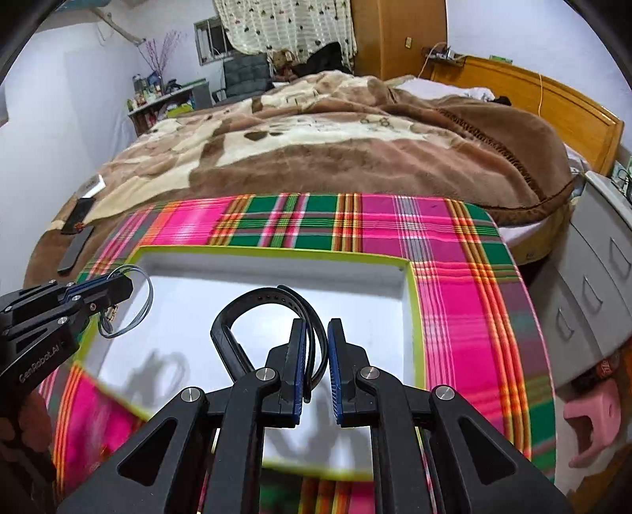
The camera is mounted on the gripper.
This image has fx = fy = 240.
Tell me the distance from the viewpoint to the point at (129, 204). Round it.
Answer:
Estimated at 0.49 metres.
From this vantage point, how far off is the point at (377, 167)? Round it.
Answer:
It's roughly 0.48 metres from the lens.
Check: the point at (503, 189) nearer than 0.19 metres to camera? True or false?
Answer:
False.
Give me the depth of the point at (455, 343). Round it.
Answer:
That's 0.16 metres.
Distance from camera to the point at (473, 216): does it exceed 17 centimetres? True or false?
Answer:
True.
